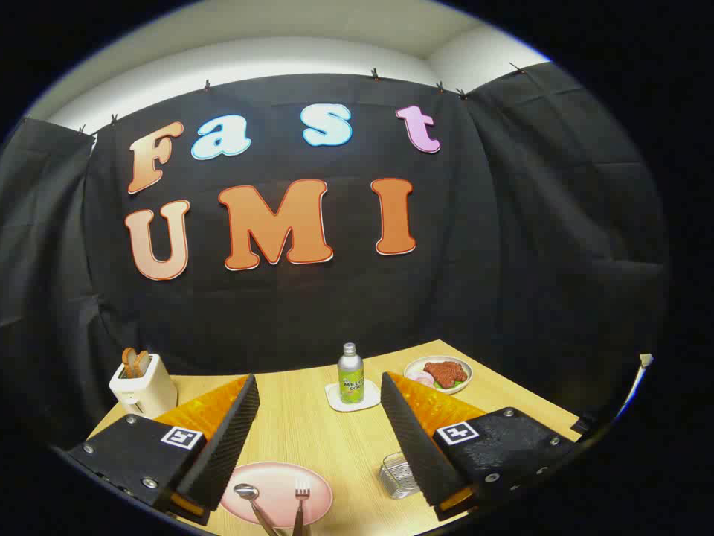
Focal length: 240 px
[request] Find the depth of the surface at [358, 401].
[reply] Roughly 52.2 cm from the viewpoint.
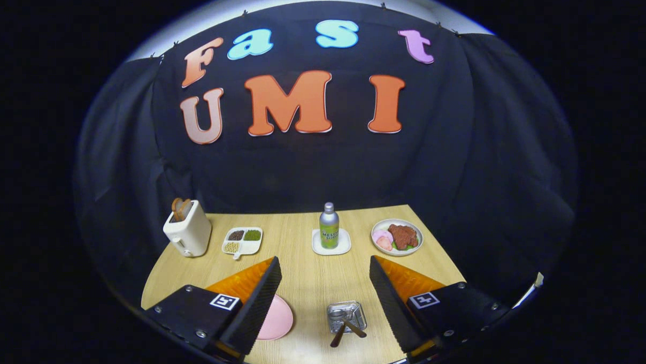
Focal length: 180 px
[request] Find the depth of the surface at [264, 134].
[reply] Roughly 69.3 cm from the viewpoint.
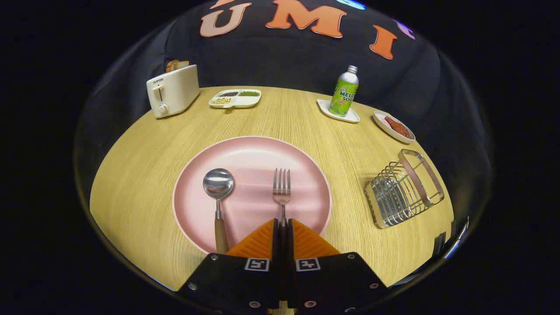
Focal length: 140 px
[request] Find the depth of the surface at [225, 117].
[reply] Roughly 32.7 cm from the viewpoint.
